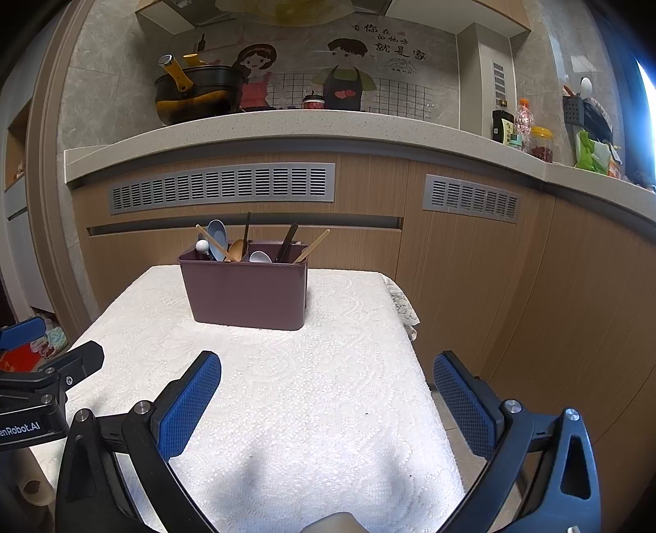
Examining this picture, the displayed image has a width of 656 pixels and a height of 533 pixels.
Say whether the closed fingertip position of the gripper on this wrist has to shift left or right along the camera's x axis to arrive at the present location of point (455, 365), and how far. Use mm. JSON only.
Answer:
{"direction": "right", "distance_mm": 51}

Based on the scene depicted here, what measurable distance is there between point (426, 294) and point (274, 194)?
41.3cm

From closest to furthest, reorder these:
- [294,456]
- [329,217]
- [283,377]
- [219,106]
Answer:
[294,456] → [283,377] → [329,217] → [219,106]

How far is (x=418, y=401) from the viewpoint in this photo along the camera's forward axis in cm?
23.6

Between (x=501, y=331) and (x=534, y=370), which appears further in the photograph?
(x=501, y=331)

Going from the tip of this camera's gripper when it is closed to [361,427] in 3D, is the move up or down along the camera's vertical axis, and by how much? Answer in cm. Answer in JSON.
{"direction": "down", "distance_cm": 10.7}

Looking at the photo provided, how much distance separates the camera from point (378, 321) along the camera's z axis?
370 millimetres

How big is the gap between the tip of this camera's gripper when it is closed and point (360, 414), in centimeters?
14.2

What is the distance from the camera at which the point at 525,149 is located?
576 mm

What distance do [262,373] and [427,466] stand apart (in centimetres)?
20.4

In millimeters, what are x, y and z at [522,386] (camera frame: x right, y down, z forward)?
(554, 307, 504)

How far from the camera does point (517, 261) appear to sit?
1.765 feet

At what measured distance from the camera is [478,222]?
1.625ft

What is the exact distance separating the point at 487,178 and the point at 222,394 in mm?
628

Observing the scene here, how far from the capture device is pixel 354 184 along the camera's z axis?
1.530ft

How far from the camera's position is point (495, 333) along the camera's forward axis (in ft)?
2.108

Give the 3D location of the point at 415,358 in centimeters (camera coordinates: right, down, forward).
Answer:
(11.6, 10.5, 30.2)

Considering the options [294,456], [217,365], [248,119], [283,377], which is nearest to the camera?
[217,365]

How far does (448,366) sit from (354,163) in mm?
440

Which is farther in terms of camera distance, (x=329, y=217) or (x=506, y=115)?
(x=506, y=115)

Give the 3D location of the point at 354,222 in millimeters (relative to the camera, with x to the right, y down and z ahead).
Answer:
(57, -115, 507)

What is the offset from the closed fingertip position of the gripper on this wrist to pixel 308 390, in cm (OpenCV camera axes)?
(-2.0, 8.4, 12.5)

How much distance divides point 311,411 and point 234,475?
4.02 inches

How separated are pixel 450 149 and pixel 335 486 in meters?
0.549

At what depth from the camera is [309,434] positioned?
202 mm

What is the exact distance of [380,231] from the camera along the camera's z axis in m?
0.507

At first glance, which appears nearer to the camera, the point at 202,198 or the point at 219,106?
the point at 202,198
